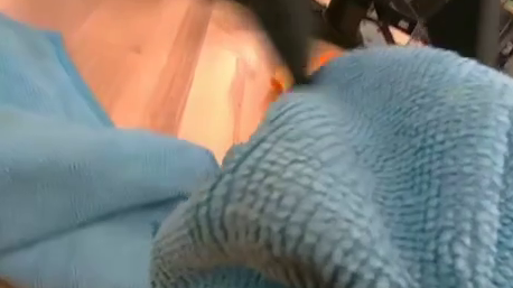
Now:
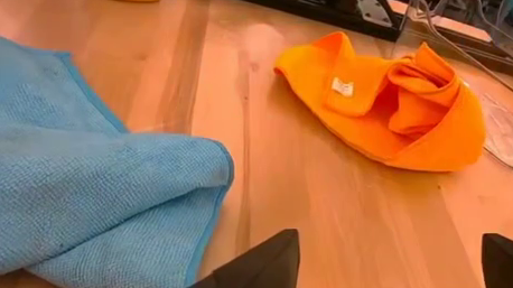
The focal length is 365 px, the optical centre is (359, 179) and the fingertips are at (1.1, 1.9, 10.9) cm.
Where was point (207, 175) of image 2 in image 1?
[192, 181]
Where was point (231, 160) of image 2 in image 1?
[217, 168]
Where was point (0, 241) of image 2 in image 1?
out of view
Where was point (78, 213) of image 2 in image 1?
[47, 206]
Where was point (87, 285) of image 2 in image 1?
[45, 287]
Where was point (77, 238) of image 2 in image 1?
[42, 232]
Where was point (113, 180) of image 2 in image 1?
[91, 177]
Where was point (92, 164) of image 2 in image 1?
[71, 157]
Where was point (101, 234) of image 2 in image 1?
[68, 232]
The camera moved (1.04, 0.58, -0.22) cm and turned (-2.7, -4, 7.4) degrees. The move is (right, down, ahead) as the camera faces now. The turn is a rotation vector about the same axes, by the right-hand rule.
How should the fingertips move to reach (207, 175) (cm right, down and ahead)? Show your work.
In image 1: (192, 181)
Lens distortion: small
With the camera's turn undone = (192, 181) rotated by (2.7, 4, -7.4) degrees = (222, 183)
Shift in x = 222 - 207 = 15 px
Pixels from centre = 222 - 359 = -137 px
Depth = (focal length * move right - pixels from centre * move ahead) / shift = (365 * 1.04 - (-137) * (-0.22)) / 15 = (379.6 - 30.14) / 15 = 349.46 / 15 = 23.3 cm
Right of the camera = (x - centre x) * depth / focal length = (207 - 359) * 23.3 / 365 = -9.7 cm
Down from the camera = (y - centre y) * depth / focal length = (175 - 179) * 23.3 / 365 = -0.3 cm
From the fingertips = (right, down, depth) - fingertips = (-9.7, -0.3, 23.3) - (1.1, 1.9, 10.9) = (-10.8, -2.2, 12.4) cm
Between the fingers? no
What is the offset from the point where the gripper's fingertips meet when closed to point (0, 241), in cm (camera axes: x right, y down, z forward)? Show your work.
In image 1: out of view, so can't triangulate
Depth by eye: about 16.9 cm
Right of the camera: about -16.8 cm
Down from the camera: about 2.9 cm
From the fingertips = (right, down, depth) - fingertips = (-16.8, 2.9, 16.9) - (1.1, 1.9, 10.9) = (-17.9, 1.0, 6.0) cm
Between the fingers? no
